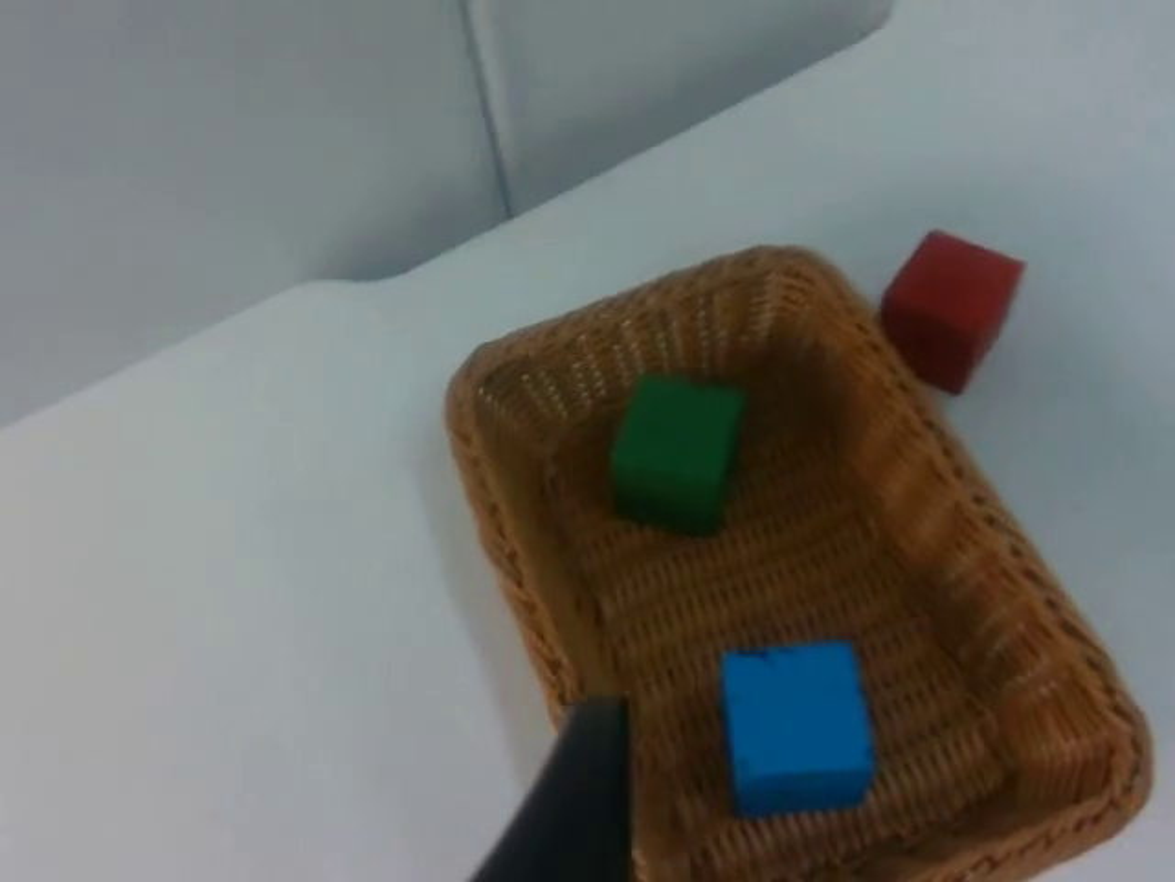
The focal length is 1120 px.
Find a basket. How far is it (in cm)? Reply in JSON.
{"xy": [505, 394], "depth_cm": 52.5}
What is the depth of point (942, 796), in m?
0.45
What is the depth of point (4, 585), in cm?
56.0
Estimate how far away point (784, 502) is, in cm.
52.4
